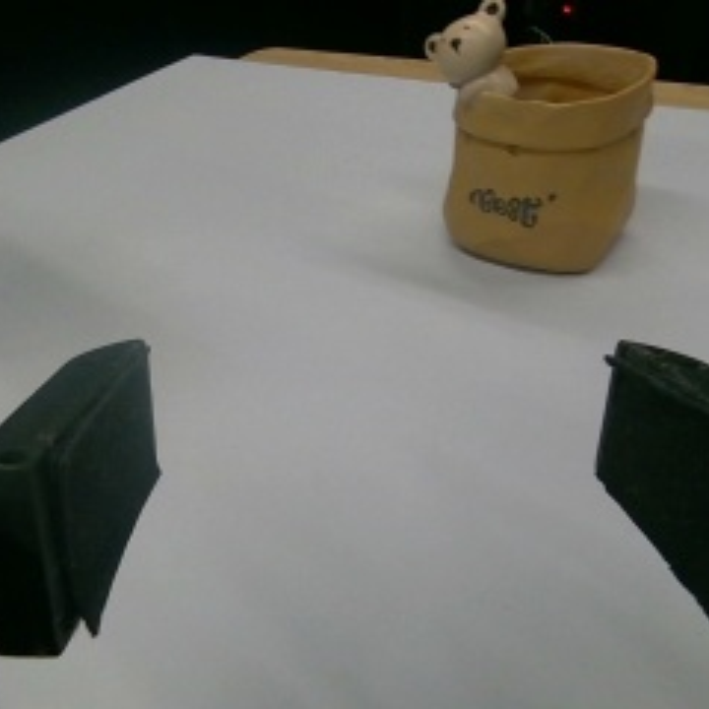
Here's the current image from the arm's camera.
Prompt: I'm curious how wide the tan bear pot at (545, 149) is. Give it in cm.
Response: 7.4 centimetres

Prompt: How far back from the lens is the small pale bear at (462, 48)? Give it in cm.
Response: 24.5 centimetres

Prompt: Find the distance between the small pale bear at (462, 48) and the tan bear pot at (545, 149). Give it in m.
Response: 0.050 metres

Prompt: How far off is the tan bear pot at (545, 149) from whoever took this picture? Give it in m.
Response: 0.247 metres

